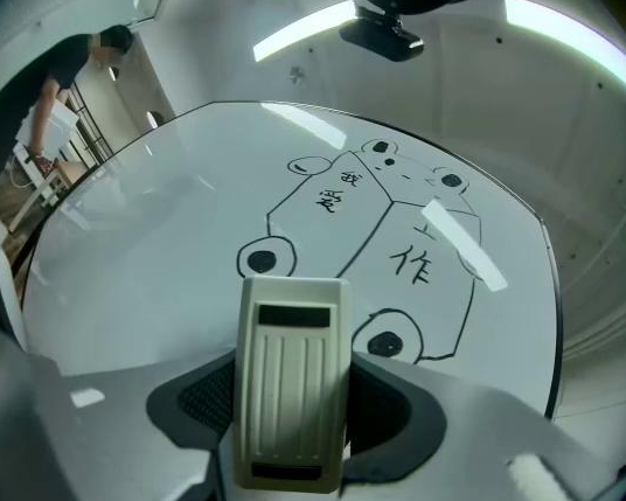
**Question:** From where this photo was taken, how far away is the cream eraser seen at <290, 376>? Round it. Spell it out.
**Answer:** six centimetres

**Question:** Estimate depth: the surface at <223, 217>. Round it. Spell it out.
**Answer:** seventeen centimetres

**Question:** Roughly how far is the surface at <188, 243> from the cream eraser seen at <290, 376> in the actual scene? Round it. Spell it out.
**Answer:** sixteen centimetres

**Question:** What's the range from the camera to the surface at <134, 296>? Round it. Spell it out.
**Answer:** twelve centimetres

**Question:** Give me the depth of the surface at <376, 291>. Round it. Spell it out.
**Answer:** thirteen centimetres

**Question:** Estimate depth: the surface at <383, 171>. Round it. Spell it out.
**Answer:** twenty-three centimetres

